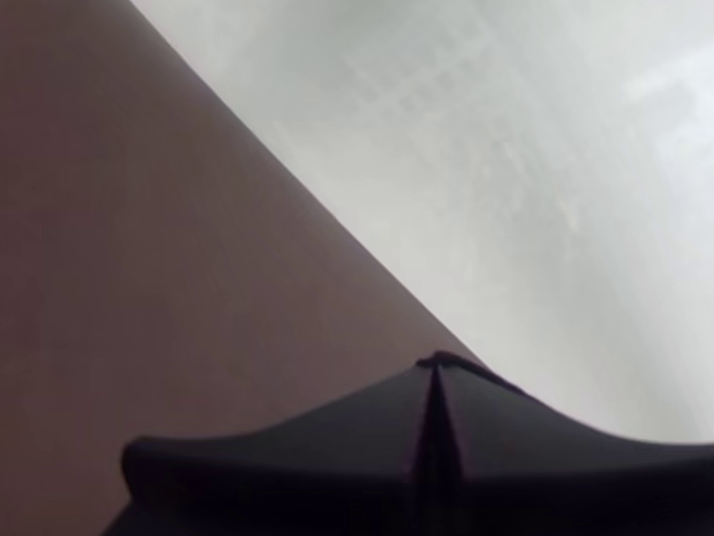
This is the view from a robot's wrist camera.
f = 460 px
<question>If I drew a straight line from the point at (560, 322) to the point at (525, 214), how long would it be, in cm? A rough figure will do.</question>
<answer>roughly 17 cm</answer>
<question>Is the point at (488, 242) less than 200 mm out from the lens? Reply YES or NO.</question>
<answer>NO</answer>
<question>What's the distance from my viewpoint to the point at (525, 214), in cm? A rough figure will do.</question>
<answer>roughly 43 cm</answer>
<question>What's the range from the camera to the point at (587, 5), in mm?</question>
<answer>roughly 283 mm</answer>
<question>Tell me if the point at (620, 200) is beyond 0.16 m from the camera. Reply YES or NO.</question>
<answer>YES</answer>
